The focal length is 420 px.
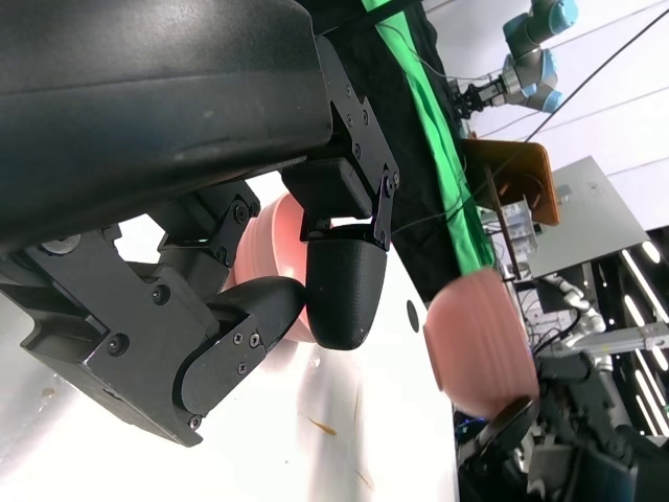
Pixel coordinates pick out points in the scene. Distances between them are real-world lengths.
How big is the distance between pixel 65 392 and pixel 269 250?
147 millimetres

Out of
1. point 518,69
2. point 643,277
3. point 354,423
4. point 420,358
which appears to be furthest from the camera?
point 643,277

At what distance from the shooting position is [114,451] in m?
0.191

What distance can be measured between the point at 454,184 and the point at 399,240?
7.69 inches

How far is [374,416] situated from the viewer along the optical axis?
0.459 m

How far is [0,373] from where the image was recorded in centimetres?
16.1

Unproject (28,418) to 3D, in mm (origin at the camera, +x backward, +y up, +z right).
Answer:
(-165, -68, -125)

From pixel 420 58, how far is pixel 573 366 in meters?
1.025

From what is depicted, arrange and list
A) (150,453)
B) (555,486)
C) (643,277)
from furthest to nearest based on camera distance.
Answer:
(643,277) > (555,486) > (150,453)

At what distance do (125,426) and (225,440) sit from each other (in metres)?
0.073

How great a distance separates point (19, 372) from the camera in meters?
0.167

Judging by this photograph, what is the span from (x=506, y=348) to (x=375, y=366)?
24.6 centimetres

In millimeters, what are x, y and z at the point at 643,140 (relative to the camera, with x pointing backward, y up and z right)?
(-2196, 591, 1623)

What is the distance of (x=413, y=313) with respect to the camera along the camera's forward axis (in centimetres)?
73.7

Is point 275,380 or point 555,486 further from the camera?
point 275,380

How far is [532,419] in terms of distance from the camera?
0.256 m

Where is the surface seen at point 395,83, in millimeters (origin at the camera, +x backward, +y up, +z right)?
(-896, 364, 120)

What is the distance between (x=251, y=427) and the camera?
28.1 centimetres

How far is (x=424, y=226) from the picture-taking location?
1061 mm

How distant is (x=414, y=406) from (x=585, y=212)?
134.9 centimetres

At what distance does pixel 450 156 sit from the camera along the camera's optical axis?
1.058 meters

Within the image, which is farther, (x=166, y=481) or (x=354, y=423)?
(x=354, y=423)

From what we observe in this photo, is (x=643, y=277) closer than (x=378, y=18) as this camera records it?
No
